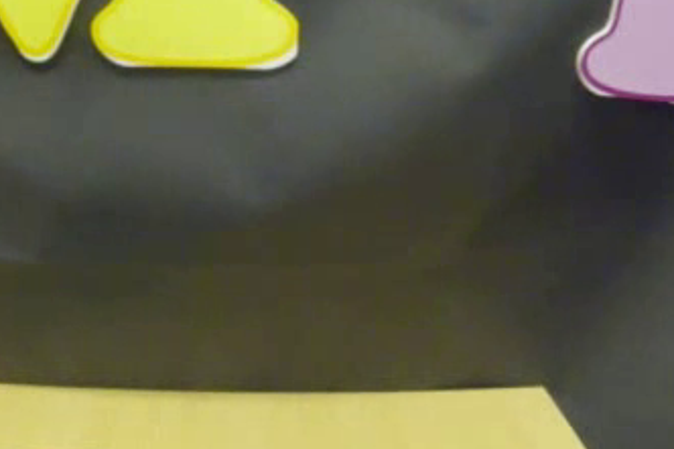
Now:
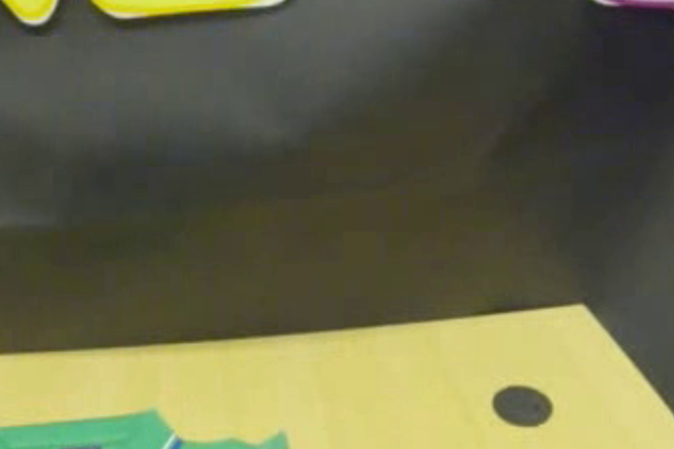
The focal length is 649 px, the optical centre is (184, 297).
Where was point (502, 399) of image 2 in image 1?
out of view
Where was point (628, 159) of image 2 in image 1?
[604, 246]
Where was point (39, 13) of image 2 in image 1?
[42, 50]
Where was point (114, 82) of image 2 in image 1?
[107, 128]
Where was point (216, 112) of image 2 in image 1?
[203, 168]
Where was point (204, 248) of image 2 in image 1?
[174, 299]
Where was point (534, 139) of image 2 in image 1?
[513, 220]
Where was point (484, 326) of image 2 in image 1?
[442, 401]
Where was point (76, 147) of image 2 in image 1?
[61, 188]
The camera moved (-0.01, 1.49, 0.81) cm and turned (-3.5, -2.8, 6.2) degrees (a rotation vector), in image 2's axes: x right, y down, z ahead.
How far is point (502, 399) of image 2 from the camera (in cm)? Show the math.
In image 1: out of view, so can't triangulate
Depth ≈ 53.4 cm
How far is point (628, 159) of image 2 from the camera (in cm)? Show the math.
In image 1: (604, 246)
Lens distortion: too large to triangulate
Depth ≈ 48.3 cm
